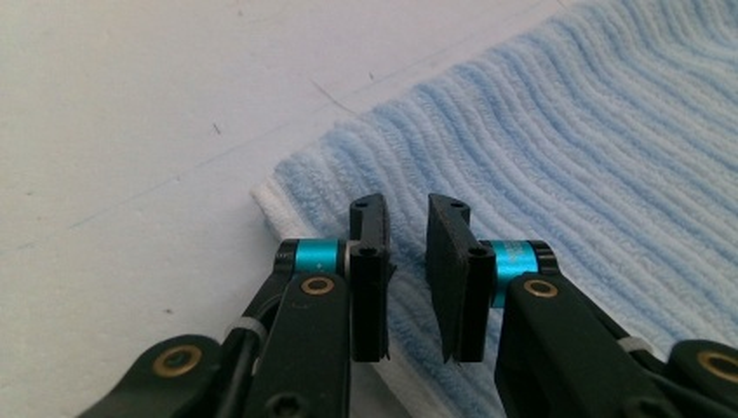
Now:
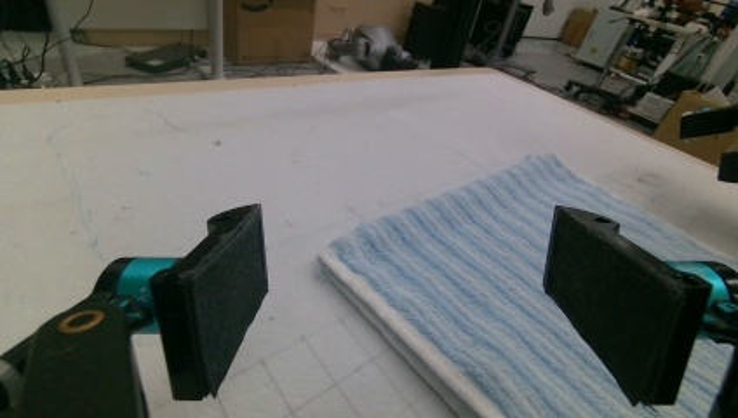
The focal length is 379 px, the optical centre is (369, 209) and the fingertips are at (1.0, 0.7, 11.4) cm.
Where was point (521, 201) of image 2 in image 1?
[625, 55]
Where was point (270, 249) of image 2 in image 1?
[183, 179]
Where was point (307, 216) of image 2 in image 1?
[248, 114]
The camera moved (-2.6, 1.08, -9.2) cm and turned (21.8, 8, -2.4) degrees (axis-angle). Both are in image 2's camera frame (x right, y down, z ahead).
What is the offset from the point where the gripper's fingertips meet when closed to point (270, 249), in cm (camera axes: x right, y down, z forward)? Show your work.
Match in image 1: (183, 179)
Lens distortion: small
With the camera's turn undone = (183, 179) rotated by (-21.8, -8, 2.4) degrees = (100, 321)
Parallax in x = 100 - 270 = -170 px
Pixels from centre = 100 - 369 = -269 px
Depth = (focal length * move right - pixels from centre * move ahead) / parallax = (379 * (-2.6) - (-269) * (-9.2)) / (-170) = (-985.4 - 2474.8) / (-170) = -3460.2 / (-170) = 20.4 cm
Right of the camera = (x - centre x) * depth / focal length = (270 - 369) * 20.4 / 379 = -5.3 cm
Down from the camera = (y - centre y) * depth / focal length = (249 - 209) * 20.4 / 379 = 2.2 cm
Offset = (right, down, depth) - fingertips = (-5.3, 2.2, 20.4) - (1.0, 0.7, 11.4) = (-6.3, 1.5, 9.0) cm
If I closed now, would that point be between the fingertips? no
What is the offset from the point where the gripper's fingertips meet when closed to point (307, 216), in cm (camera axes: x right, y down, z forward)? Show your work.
Match in image 1: (248, 114)
Lens distortion: small
With the camera's turn undone = (248, 114) rotated by (-21.8, -8, 2.4) degrees = (191, 253)
Parallax in x = 191 - 307 = -116 px
Pixels from centre = 191 - 369 = -178 px
Depth = (focal length * move right - pixels from centre * move ahead) / parallax = (379 * (-2.6) - (-178) * (-9.2)) / (-116) = (-985.4 - 1637.6) / (-116) = -2623 / (-116) = 22.6 cm
Right of the camera = (x - centre x) * depth / focal length = (307 - 369) * 22.6 / 379 = -3.7 cm
Down from the camera = (y - centre y) * depth / focal length = (216 - 209) * 22.6 / 379 = 0.4 cm
Offset = (right, down, depth) - fingertips = (-3.7, 0.4, 22.6) - (1.0, 0.7, 11.4) = (-4.7, -0.3, 11.2) cm
If I closed now, would that point be between the fingertips? no
